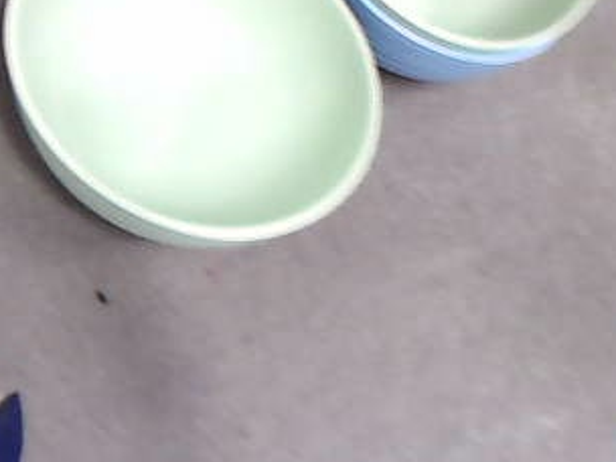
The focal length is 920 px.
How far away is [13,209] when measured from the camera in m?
0.343

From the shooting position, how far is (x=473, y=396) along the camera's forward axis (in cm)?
38.5

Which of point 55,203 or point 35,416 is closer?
point 35,416

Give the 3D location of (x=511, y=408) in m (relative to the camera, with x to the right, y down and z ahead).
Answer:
(0.087, 0.076, 0.390)

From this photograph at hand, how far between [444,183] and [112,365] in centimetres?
17.7

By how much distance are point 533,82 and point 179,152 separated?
202 mm

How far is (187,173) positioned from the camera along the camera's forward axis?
36.5 centimetres

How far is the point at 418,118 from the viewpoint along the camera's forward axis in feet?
1.426

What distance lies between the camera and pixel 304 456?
0.347m

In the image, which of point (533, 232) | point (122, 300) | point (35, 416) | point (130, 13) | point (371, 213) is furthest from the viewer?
point (533, 232)

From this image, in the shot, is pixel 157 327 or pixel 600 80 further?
pixel 600 80

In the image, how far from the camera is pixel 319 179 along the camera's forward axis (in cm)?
34.6

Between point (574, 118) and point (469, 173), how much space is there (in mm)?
80

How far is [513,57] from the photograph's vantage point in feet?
1.276

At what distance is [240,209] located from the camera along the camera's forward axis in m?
0.350

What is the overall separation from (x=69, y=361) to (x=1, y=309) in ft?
0.099

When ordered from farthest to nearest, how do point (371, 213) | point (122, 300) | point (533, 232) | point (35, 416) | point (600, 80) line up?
point (600, 80) → point (533, 232) → point (371, 213) → point (122, 300) → point (35, 416)

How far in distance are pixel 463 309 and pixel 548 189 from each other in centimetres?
8.7

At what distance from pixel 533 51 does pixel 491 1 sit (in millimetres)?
61

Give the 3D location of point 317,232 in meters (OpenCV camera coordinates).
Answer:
(0.004, 0.000, 0.389)

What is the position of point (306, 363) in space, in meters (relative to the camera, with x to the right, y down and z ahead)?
(0.000, 0.053, 0.363)

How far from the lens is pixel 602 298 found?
432 millimetres

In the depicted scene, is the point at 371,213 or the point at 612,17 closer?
the point at 371,213
